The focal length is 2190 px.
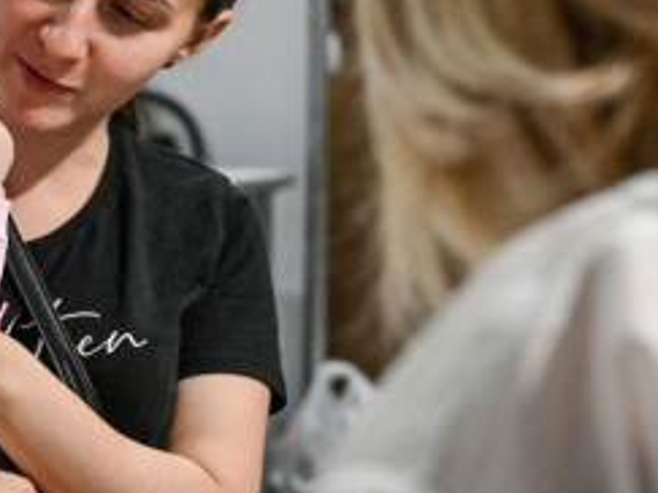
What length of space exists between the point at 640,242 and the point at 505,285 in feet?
0.14

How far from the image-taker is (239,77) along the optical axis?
4.83 m

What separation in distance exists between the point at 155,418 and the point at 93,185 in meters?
0.21

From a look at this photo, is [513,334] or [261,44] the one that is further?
[261,44]

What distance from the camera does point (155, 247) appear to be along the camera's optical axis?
1875 mm

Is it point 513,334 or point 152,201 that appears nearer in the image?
point 513,334

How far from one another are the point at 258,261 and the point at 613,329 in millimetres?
1317

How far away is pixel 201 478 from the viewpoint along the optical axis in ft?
5.86

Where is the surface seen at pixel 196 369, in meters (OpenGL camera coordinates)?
(-0.11, -0.11, -1.89)

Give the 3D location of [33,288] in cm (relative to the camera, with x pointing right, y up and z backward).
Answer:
(-24, -3, -177)

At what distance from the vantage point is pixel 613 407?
2.05 feet

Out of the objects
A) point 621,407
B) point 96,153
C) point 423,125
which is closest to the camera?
point 621,407

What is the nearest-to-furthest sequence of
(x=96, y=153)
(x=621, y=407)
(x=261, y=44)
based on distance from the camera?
(x=621, y=407) → (x=96, y=153) → (x=261, y=44)

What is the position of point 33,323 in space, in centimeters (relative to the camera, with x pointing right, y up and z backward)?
(-24, -6, -179)

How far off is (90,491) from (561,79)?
1.07m

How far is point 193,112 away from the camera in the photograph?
16.0 feet

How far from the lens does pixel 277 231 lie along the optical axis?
4.90 meters

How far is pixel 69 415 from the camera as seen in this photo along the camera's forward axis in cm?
169

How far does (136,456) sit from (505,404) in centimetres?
111

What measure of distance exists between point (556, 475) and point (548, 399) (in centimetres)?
2

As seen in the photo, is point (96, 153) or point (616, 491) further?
point (96, 153)

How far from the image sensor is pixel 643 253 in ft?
2.10

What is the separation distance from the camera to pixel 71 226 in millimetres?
1854
